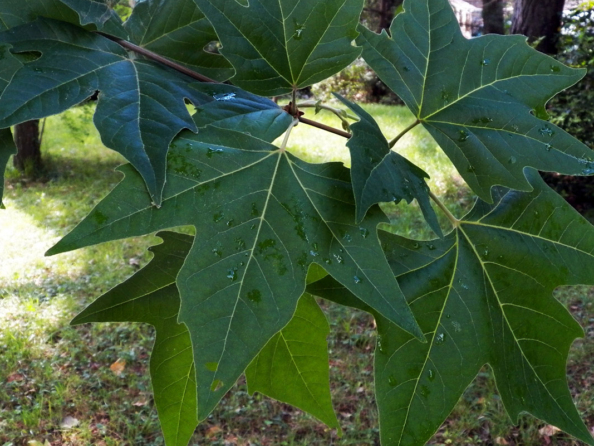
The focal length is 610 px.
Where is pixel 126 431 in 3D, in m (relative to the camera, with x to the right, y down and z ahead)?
(-0.91, 1.11, 3.26)

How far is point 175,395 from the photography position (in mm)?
693

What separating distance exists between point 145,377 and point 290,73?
10.9 ft

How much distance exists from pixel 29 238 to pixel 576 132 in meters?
4.84

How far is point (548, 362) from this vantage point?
26.1 inches

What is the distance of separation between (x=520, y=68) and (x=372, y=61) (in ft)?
0.54

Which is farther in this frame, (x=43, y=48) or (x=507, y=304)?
(x=507, y=304)

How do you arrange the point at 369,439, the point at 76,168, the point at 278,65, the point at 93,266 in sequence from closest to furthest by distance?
the point at 278,65 → the point at 369,439 → the point at 93,266 → the point at 76,168

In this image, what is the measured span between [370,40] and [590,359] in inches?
150

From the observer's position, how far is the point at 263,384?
0.70 metres

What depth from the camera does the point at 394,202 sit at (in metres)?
0.55

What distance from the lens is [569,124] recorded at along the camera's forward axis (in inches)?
217

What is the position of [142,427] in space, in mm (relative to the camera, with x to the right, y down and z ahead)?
(-824, 1087, 3272)

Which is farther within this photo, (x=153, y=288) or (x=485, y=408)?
(x=485, y=408)

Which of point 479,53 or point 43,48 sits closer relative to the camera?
point 43,48

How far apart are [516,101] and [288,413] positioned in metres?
3.12

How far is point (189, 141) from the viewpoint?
546 millimetres

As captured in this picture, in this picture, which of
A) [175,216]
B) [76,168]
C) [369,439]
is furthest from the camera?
[76,168]

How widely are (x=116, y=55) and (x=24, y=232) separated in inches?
196

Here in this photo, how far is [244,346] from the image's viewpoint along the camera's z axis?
0.47 m

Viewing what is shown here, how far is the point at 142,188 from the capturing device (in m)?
0.51

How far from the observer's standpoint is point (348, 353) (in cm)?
390

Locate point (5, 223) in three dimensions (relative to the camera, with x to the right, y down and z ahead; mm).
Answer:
(-2557, 2, 5296)
